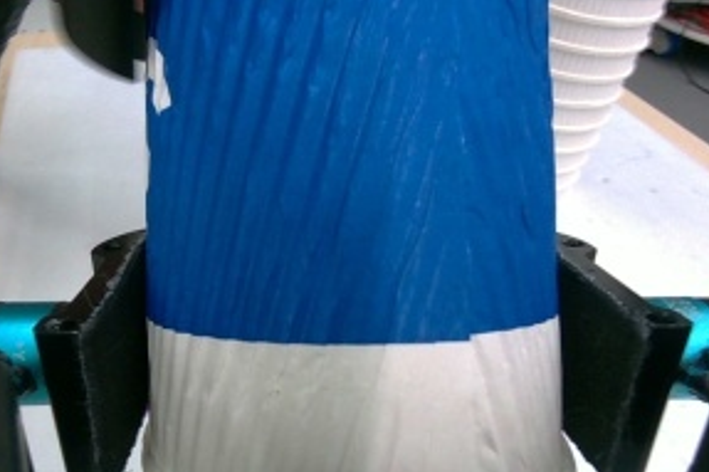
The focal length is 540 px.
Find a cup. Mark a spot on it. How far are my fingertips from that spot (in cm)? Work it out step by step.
Where the fingertips would meet: at (335, 324), depth: about 11.2 cm
Cup: at (352, 245), depth: about 6.6 cm
Ahead = object depth - fingertip depth = 6.6 - 11.2 = -4.6 cm
Right of the fingertips: about -0.2 cm
Down from the fingertips: about -1.2 cm
Total distance = sqrt(ahead^2 + right^2 + down^2) = sqrt((-4.6)^2 + (-0.2)^2 + (-1.2)^2) = 4.8 cm
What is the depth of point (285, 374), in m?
0.069
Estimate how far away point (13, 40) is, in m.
0.476
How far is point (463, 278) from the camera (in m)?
0.069
